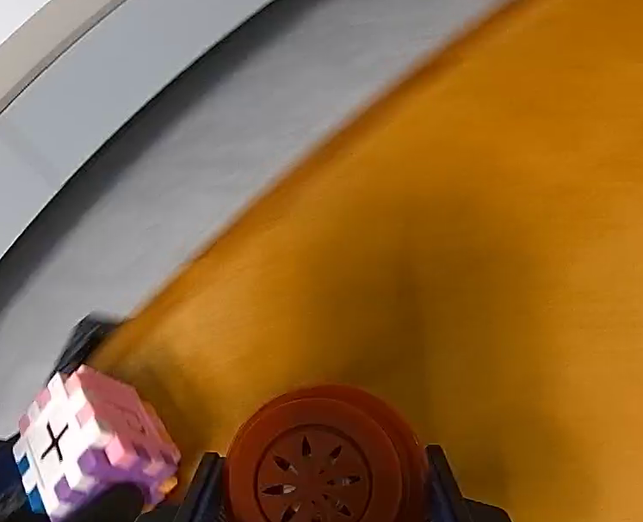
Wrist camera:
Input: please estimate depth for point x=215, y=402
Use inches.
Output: 7.7
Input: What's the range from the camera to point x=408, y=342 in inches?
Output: 7.3
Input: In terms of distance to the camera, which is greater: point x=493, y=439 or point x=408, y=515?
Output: point x=493, y=439
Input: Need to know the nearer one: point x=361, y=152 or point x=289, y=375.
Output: point x=289, y=375
